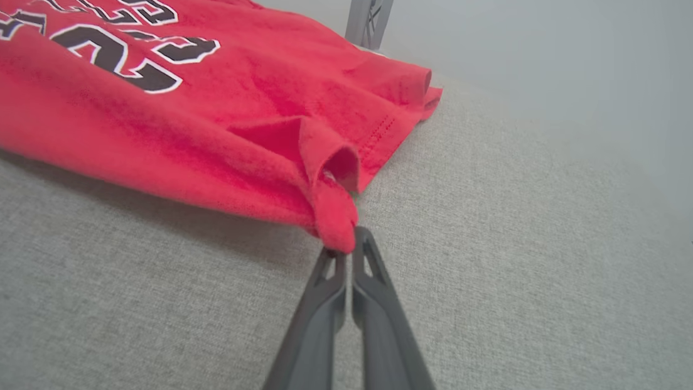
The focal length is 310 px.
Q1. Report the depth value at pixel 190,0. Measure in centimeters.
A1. 25

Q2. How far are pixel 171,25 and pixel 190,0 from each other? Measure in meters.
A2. 0.04

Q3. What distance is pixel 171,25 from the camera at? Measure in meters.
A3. 0.23

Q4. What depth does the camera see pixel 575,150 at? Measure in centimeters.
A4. 30

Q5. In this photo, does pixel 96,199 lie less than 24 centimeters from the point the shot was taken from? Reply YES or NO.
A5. YES

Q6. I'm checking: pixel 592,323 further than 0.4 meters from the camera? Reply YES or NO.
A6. NO

